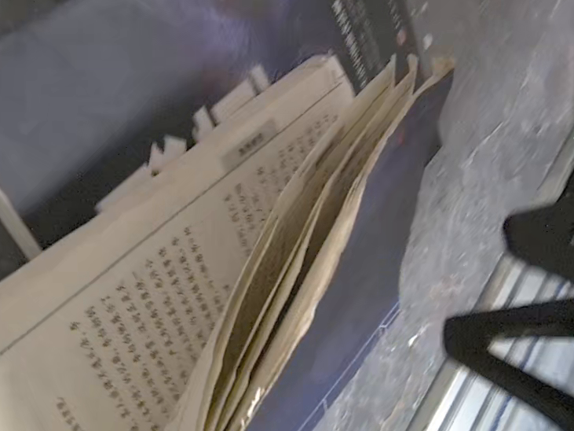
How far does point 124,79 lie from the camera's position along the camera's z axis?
6.42 inches

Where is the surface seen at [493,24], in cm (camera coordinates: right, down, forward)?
(12.5, -11.0, 37.2)

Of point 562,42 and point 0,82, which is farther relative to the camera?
point 562,42

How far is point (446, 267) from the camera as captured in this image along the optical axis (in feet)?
1.088

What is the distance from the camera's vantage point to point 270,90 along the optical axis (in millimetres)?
211

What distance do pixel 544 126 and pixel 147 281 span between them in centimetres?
35.5

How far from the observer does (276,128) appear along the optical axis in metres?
0.209

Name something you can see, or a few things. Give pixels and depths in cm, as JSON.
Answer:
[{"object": "darker book", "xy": [101, 88], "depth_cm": 15.7}]

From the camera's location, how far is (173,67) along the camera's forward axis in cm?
17.8

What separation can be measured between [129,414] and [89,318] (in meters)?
0.034

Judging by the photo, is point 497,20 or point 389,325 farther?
point 497,20

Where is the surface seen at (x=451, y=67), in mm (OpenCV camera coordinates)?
(88, -77, 327)

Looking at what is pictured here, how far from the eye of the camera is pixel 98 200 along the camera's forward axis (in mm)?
156

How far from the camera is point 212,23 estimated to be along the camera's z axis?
190 millimetres

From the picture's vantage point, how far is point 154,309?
0.169m

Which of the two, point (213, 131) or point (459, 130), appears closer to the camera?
point (213, 131)

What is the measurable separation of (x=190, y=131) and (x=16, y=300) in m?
0.078

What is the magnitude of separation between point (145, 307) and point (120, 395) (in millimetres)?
28
